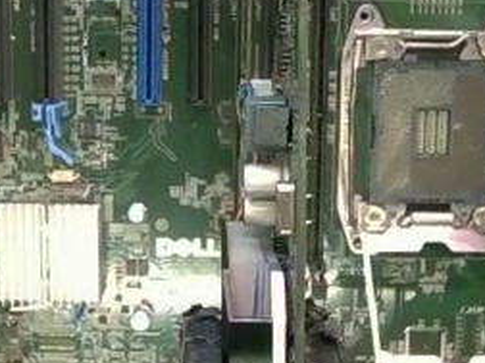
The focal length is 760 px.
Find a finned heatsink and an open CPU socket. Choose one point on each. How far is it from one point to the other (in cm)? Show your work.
Finned heatsink: pixel (45, 252), depth: about 31.2 cm
Open CPU socket: pixel (433, 127), depth: about 31.1 cm
Difference across the image: about 16.8 cm
Depth difference = 31.2 - 31.1 = 0.1 cm
Straight-line distance = sqrt(difference across the image^2 + depth difference^2) = sqrt(16.8^2 + 0.1^2) = 16.8 cm
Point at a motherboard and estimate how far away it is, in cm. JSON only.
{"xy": [89, 158], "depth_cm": 31.3}
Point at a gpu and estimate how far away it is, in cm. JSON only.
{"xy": [258, 331], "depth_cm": 13.0}
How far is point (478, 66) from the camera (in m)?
0.309
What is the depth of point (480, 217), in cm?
31.1
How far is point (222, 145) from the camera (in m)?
0.313
